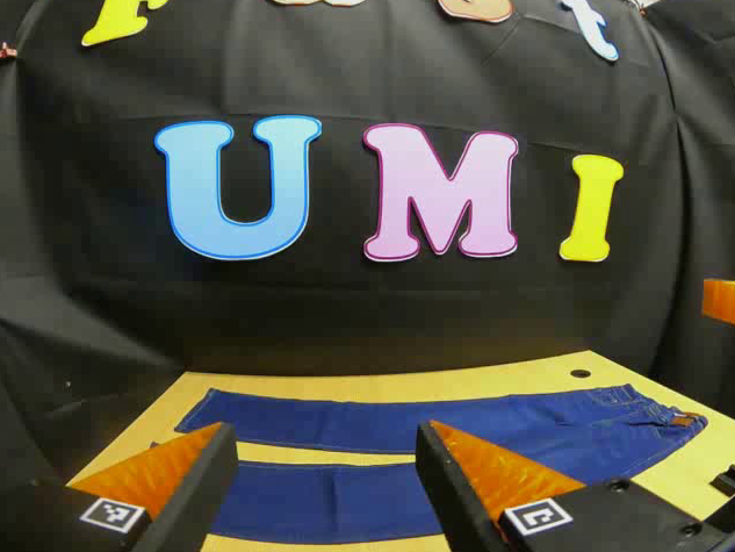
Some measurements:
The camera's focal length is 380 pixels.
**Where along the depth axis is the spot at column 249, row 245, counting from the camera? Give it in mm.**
752 mm

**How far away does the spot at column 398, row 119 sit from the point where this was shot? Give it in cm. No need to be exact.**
76 cm

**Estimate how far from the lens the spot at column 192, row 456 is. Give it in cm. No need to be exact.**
11 cm

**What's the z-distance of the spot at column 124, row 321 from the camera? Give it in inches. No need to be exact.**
30 in

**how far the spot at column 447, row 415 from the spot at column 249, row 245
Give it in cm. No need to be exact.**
59 cm

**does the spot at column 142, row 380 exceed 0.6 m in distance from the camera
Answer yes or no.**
yes

